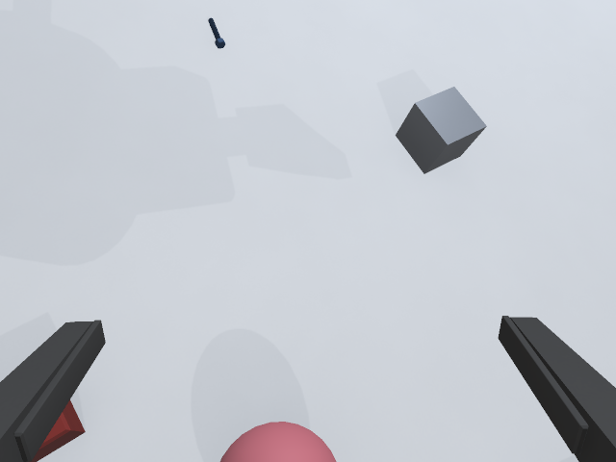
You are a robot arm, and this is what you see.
TCP delta to the block at <439, 129>	6.6 cm to the right, then 3.3 cm up, then 11.5 cm forward.
offset to the bolt, gripper frame	4.6 cm to the left, then 7.5 cm up, then 16.6 cm forward.
wrist image vertical delta from the gripper axis to the spot at pixel <12, 200>	1.0 cm up.
the spot at pixel <124, 385> axial distance ahead of gripper	3.2 cm.
